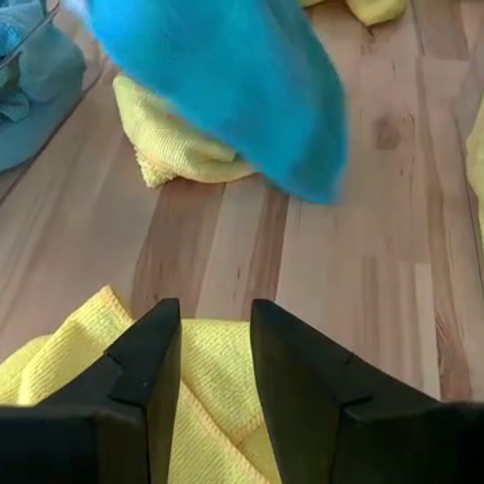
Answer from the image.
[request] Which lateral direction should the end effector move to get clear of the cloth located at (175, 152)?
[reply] Right.
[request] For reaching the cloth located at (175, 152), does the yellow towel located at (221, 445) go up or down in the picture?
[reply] Up.
